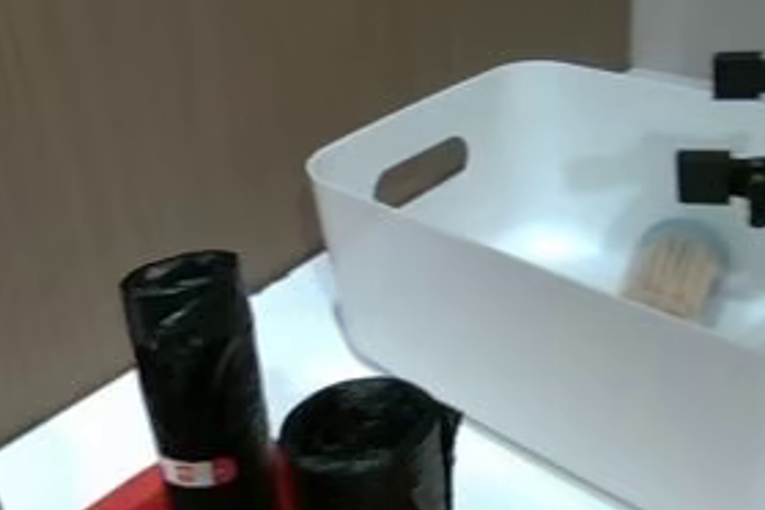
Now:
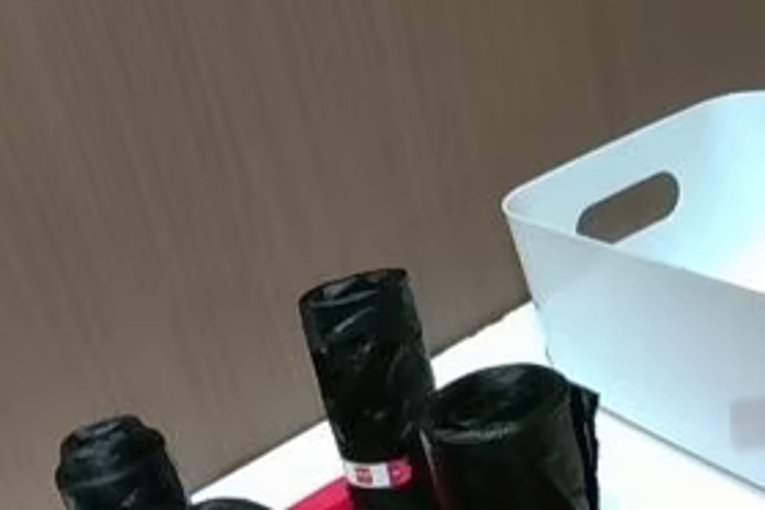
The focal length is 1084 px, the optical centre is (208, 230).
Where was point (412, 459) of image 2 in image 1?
[239, 458]
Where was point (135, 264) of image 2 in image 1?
out of view
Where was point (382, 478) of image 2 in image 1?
[205, 477]
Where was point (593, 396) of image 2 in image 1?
[456, 415]
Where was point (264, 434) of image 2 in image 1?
[45, 401]
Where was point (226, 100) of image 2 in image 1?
[19, 40]
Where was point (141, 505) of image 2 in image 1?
out of view
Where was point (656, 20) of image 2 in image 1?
out of view
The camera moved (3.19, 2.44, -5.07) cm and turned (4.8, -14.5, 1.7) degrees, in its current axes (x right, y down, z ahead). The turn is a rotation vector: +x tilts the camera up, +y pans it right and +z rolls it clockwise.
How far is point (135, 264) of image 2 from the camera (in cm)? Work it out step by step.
Match in image 1: out of view, so can't triangulate
Depth: about 59.3 cm
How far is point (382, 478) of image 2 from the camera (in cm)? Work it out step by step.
Match in image 1: (205, 477)
Lens distortion: small
Without the rotation = (205, 477) rotated by (-4.8, 14.5, -1.7) degrees = (498, 581)
Parallax in x = 498 - 382 = 116 px
Pixels from centre = 498 - 208 = 290 px
Depth = (focal length * move right - pixels from centre * move ahead) / parallax = (1084 * 3.19 - 290 * (-5.07)) / 116 = (3457.96 - (-1470.3)) / 116 = 4928.26 / 116 = 42.5 cm
